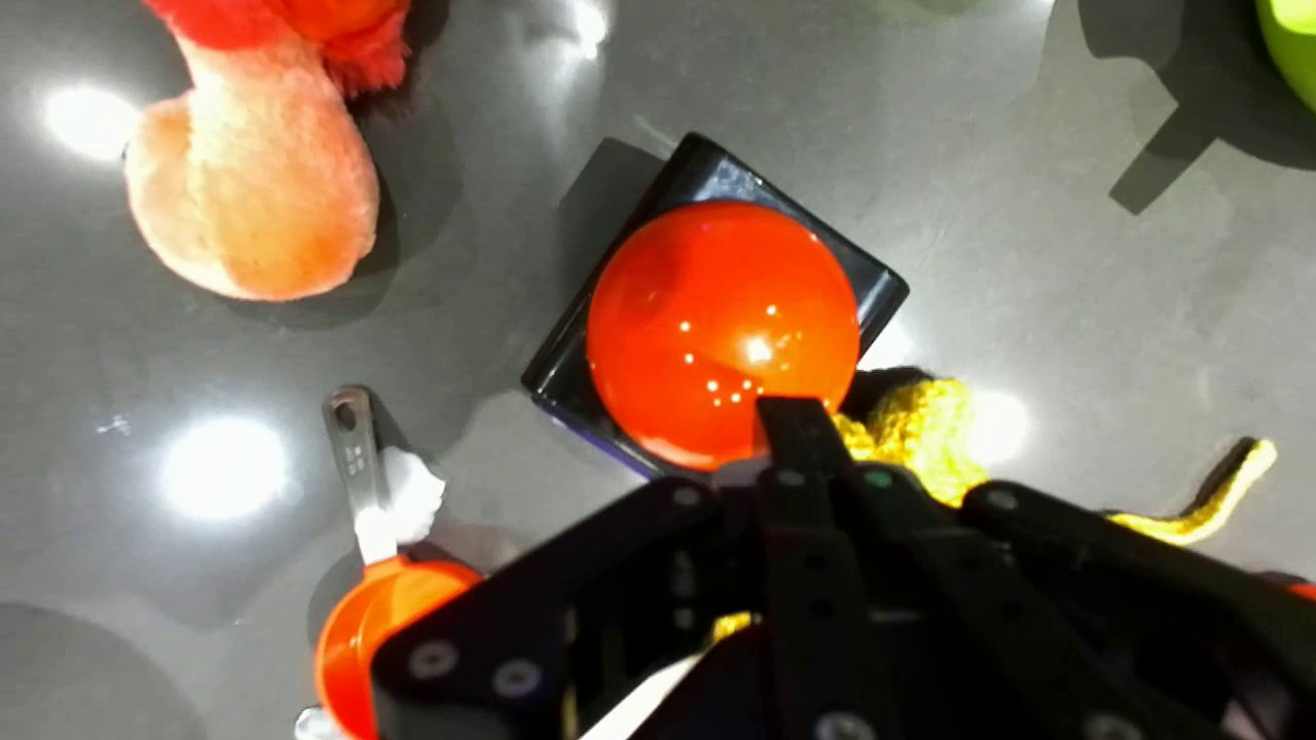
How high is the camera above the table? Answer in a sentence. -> The camera is 33.2 cm above the table.
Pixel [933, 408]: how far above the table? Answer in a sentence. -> Relative to the table, the height of pixel [933, 408] is 4.3 cm.
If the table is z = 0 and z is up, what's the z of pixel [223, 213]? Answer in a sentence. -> Measured up from the table, pixel [223, 213] is at 7.0 cm.
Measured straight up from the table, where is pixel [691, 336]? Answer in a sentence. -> Relative to the table, the height of pixel [691, 336] is 15.5 cm.
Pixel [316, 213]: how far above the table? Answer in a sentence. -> Measured up from the table, pixel [316, 213] is at 5.9 cm.
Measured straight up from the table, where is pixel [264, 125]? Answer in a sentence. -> Relative to the table, the height of pixel [264, 125] is 6.7 cm.
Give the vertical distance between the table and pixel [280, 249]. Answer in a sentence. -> Pixel [280, 249] is 6.0 cm above the table.
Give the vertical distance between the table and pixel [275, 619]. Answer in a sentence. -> Pixel [275, 619] is 0.0 cm above the table.
